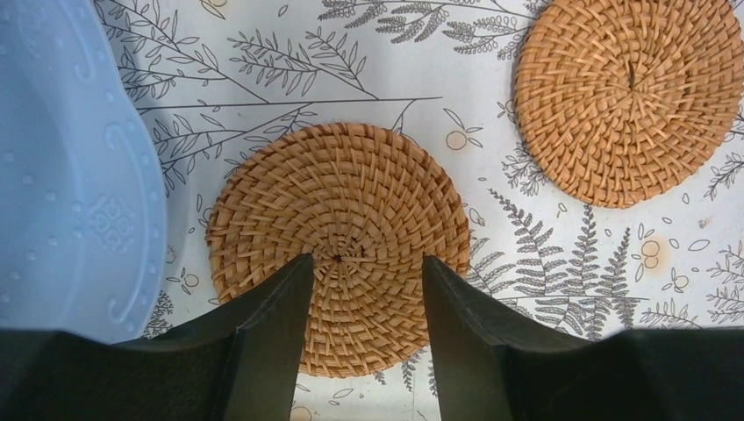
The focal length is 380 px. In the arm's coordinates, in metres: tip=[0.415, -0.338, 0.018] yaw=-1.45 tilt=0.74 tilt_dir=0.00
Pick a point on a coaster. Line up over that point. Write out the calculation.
Coaster: at (342, 195)
Spot straight below the gripper: (366, 257)
Offset right in the image: about -0.009 m
Offset up in the image: about 0.025 m
Image right, in the arm's axes = (cos(yaw), sin(yaw)) = (cos(-1.45), sin(-1.45)) = (0.121, -0.993)
Image up, in the arm's axes = (-sin(yaw), cos(yaw)) = (0.993, 0.121)
Move = offset right * image right + offset up * image up = -0.009 * (0.121, -0.993) + 0.025 * (0.993, 0.121) = (0.024, 0.012) m
Target = tip + move = (0.415, -0.338) + (0.024, 0.012) = (0.439, -0.326) m
Distance to move = sqrt(0.024^2 + 0.012^2) = 0.027 m
Lined up before moving (within 0.02 m)? 0.027 >= 0.02, so no
